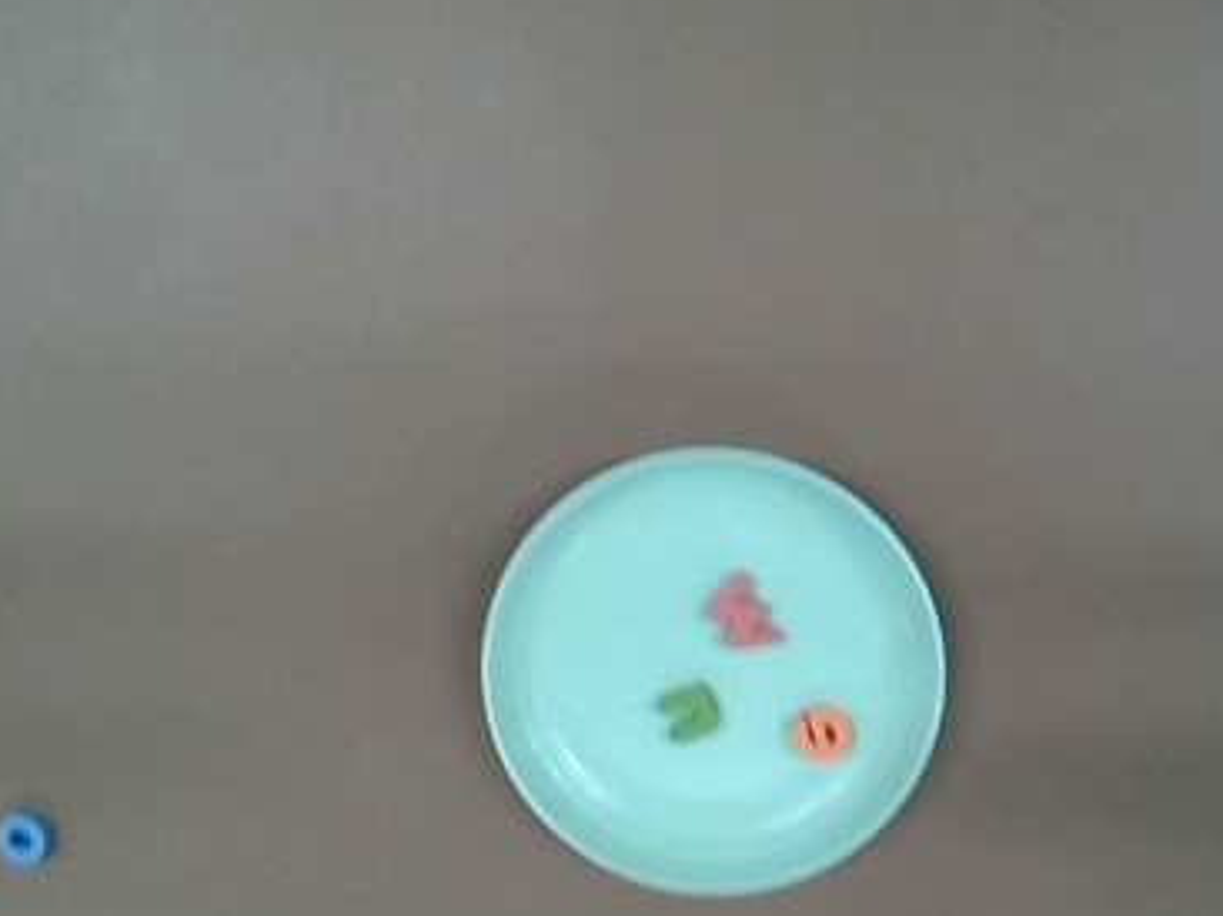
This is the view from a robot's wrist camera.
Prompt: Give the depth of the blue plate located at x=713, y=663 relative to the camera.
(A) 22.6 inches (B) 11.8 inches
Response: (A)

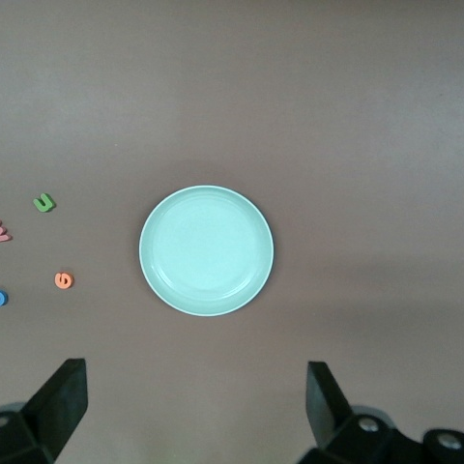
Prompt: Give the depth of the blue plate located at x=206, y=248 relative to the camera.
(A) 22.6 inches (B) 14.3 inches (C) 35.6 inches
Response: (A)

